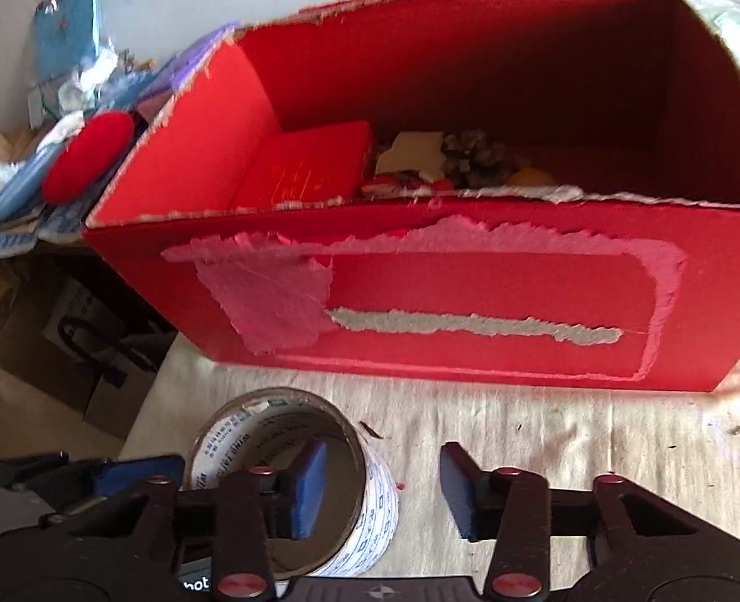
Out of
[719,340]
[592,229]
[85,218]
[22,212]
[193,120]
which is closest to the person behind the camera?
[592,229]

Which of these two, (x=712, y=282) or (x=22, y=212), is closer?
(x=712, y=282)

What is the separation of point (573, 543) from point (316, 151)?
0.911 ft

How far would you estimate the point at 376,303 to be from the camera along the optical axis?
0.186 metres

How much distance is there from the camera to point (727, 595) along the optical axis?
0.134 feet

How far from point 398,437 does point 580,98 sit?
24.8cm

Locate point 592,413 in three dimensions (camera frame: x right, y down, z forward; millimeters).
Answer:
(109, 54, 207)

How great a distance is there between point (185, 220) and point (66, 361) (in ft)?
4.169

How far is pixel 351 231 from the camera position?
15.0cm

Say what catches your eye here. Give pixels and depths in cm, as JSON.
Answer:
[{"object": "red case", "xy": [304, 169], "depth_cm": 30.0}, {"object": "cream cloth", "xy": [694, 461], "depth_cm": 17.8}, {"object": "red box", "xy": [443, 304], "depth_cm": 17.7}]

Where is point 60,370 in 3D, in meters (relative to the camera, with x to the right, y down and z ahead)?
(-0.889, 0.181, 1.124)

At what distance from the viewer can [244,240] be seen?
0.528 feet

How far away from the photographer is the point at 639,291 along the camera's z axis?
0.473ft

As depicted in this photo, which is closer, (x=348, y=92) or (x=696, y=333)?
(x=696, y=333)

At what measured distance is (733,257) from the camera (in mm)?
118

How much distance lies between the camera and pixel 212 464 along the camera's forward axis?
17.9cm

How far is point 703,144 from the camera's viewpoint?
200 millimetres
